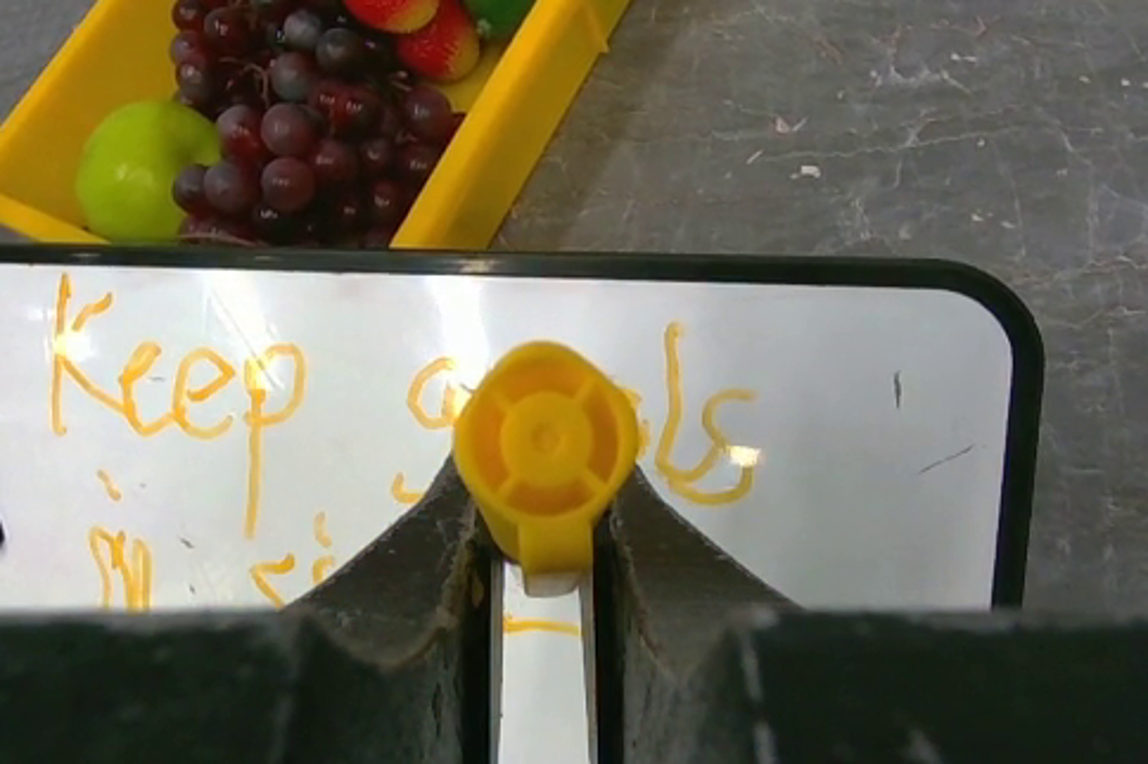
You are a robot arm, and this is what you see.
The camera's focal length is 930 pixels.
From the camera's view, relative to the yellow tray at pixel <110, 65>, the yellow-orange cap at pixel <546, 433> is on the right.
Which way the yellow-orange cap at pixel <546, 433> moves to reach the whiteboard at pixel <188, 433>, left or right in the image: left.
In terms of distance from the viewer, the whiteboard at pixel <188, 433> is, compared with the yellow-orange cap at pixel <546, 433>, farther.
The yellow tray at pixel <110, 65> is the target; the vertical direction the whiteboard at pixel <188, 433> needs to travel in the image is up.
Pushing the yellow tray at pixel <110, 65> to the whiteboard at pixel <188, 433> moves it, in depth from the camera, closer
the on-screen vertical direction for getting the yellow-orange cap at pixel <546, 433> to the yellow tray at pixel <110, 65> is up
